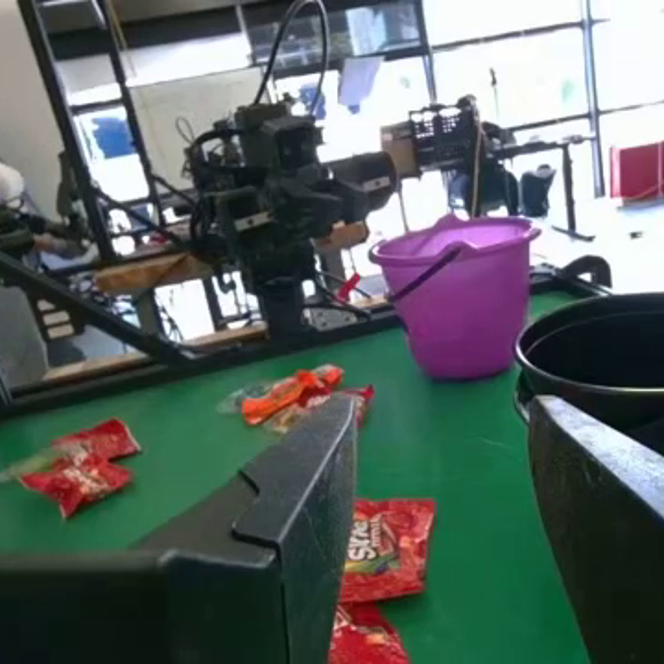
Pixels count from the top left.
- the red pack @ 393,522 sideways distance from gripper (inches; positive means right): -0.6
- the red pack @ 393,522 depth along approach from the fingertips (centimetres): 21.1
